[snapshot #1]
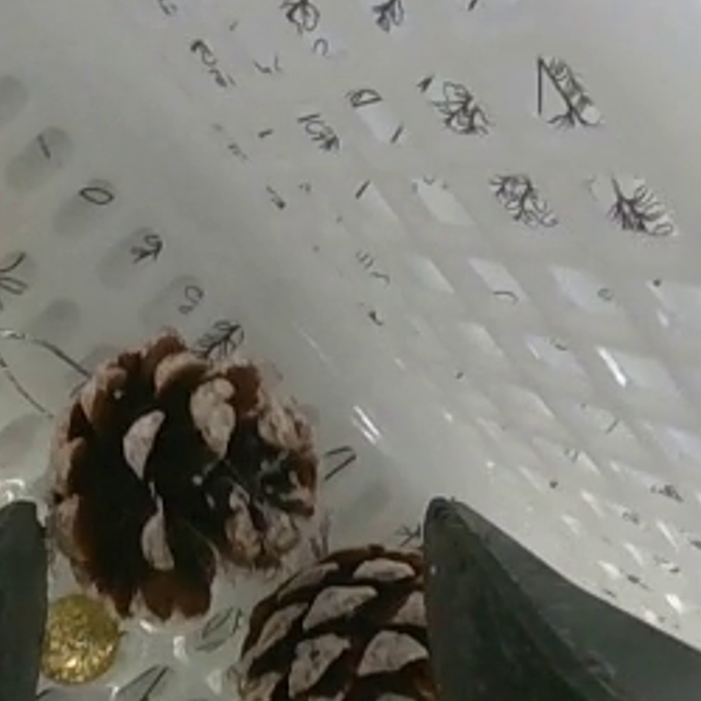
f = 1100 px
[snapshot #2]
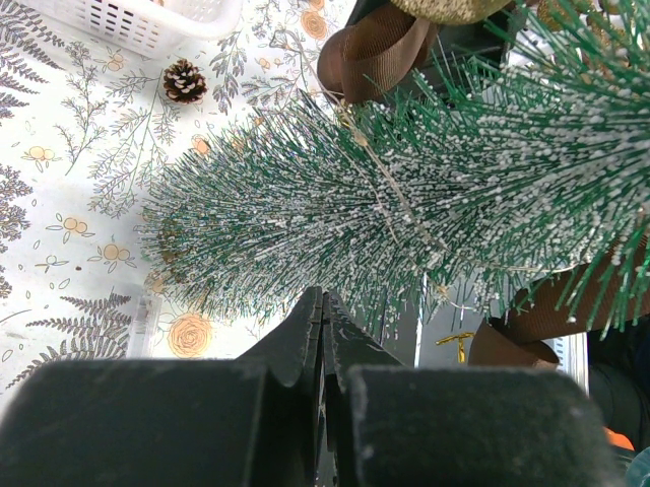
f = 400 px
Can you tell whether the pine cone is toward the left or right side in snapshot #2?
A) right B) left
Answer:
B
